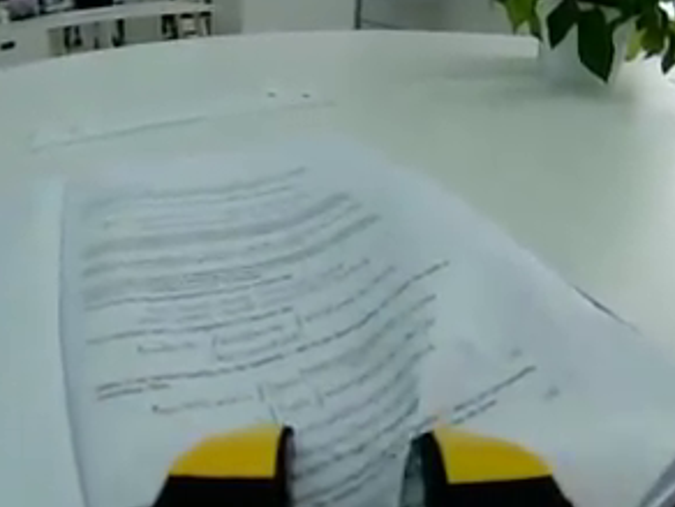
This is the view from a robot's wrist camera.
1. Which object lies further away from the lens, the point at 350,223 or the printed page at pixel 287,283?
Looks like the point at 350,223.
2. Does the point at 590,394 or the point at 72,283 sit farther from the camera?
It would be the point at 72,283.
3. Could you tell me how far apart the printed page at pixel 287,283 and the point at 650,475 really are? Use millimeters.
~139 mm
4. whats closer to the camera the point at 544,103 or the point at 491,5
Looks like the point at 544,103.
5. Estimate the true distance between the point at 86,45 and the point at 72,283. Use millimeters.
It's about 4603 mm.
